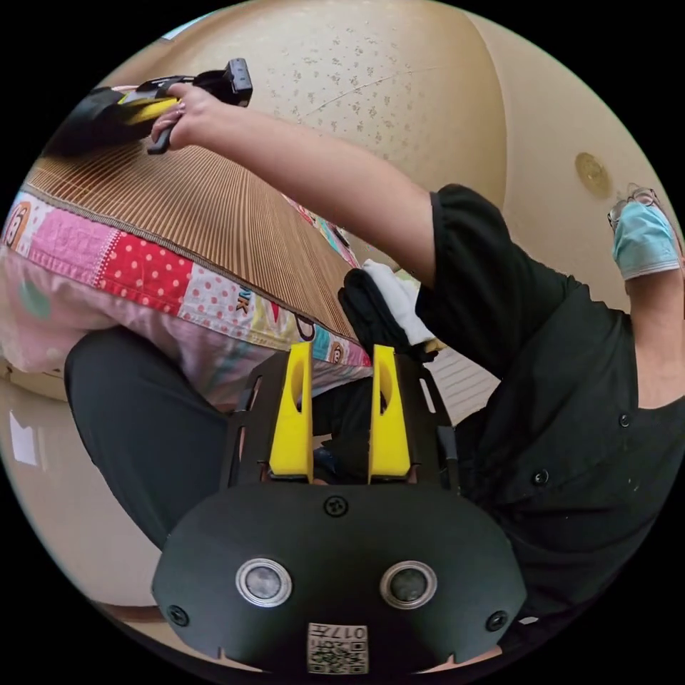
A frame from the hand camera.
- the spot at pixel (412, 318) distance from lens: 29.4 inches
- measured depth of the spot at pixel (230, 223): 14.3 inches
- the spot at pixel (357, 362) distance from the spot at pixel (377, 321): 7.4 inches
